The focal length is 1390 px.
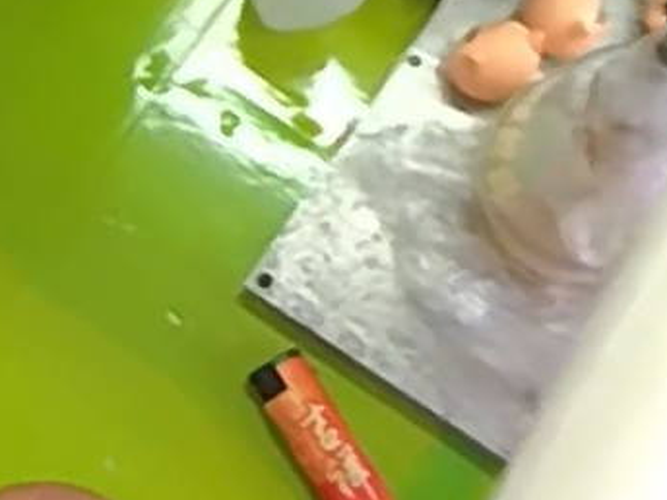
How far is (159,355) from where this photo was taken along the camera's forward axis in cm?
47.6

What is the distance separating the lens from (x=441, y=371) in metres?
0.466

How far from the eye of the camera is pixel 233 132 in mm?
492

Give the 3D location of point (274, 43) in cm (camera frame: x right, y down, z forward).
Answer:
(-2.3, -8.0, 54.3)

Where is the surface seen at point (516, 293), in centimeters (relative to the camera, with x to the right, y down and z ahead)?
(6.0, 1.5, 47.2)

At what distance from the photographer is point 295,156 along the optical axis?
0.492 m

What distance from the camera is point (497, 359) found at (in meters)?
0.467

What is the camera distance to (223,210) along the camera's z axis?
0.484m

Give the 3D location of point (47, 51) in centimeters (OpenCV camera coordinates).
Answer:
(-10.2, -7.1, 49.2)

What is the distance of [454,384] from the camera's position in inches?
18.31

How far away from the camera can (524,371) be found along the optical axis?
470 millimetres

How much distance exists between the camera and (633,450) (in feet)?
0.571
